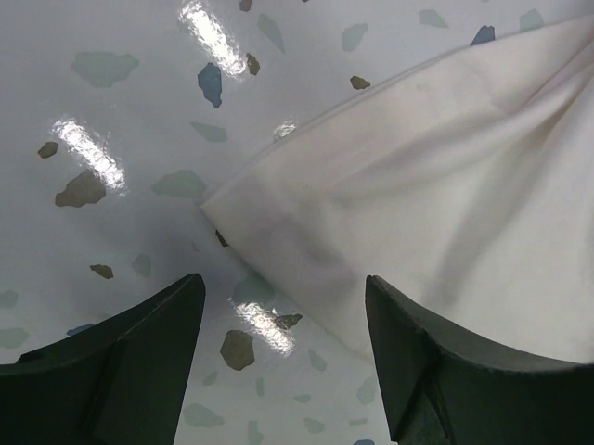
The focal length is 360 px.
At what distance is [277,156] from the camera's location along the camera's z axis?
0.493 feet

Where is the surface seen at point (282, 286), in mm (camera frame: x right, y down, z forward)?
(-9, 28, 164)

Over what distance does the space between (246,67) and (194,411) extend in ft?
0.504

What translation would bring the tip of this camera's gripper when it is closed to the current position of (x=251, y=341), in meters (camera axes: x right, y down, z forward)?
(-0.015, 0.029, 0.018)

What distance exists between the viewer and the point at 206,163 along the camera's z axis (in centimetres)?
14.4

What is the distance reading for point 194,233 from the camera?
14.9cm

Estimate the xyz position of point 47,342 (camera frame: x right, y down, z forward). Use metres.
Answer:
(-0.103, 0.047, 0.145)

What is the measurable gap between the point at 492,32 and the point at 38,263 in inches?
8.42

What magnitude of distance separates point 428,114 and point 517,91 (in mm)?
49

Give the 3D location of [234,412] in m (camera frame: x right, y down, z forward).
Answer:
(-0.033, 0.090, 0.173)

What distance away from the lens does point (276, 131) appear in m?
0.148

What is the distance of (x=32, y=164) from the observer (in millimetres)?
130

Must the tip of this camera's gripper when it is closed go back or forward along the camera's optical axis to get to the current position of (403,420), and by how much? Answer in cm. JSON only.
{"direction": "back", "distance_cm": 5.3}

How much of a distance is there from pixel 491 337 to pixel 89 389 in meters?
0.201

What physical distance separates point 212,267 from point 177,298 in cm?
3.8

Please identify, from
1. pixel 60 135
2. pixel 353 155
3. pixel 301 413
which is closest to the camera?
pixel 60 135

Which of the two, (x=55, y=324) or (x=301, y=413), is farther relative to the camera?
(x=301, y=413)

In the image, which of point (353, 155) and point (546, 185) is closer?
point (353, 155)

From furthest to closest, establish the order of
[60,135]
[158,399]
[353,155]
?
[353,155] → [60,135] → [158,399]

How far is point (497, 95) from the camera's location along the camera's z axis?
0.168m

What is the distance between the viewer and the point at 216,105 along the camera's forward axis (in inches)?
5.52

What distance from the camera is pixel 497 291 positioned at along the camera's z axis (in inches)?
7.67

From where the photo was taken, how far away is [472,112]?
0.167 metres

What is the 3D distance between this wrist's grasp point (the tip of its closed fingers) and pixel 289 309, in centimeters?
2.4

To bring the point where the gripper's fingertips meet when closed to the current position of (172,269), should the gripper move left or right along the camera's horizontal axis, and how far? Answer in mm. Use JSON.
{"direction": "left", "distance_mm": 46}

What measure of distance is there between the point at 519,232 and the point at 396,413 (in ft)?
0.439

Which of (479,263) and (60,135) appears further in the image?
(479,263)
